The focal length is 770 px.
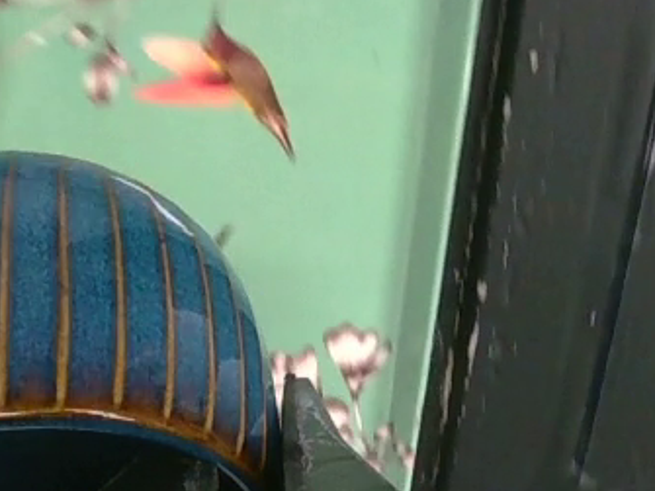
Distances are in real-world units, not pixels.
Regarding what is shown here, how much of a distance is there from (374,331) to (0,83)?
7.39 inches

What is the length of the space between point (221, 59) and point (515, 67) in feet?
0.381

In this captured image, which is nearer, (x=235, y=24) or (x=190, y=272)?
(x=190, y=272)

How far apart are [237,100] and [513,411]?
18.6cm

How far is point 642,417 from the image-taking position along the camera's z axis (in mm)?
354

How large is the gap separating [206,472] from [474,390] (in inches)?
10.70

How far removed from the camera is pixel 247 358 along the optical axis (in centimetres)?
11.0

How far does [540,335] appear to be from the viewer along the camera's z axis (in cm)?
34.4

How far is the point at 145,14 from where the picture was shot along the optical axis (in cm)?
30.0

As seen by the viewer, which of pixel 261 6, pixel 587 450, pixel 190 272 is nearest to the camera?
pixel 190 272

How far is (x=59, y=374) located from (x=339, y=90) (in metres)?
0.241

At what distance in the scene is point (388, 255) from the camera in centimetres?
33.0

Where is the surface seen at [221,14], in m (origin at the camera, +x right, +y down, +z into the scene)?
(-0.042, -0.089, 0.302)

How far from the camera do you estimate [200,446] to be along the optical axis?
0.094 m

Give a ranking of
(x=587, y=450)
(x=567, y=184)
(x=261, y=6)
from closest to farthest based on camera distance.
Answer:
(x=261, y=6) < (x=567, y=184) < (x=587, y=450)

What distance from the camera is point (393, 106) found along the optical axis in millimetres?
314

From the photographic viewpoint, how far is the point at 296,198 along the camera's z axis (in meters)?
0.322

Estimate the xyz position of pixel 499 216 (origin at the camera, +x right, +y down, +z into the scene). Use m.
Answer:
(0.072, -0.012, 0.330)

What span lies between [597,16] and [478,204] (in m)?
0.084

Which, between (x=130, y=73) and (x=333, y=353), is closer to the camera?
(x=130, y=73)

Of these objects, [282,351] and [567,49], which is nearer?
[567,49]

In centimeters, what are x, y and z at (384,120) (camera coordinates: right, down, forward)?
(2.2, -5.0, 31.5)

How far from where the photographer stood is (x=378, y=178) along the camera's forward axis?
0.321m
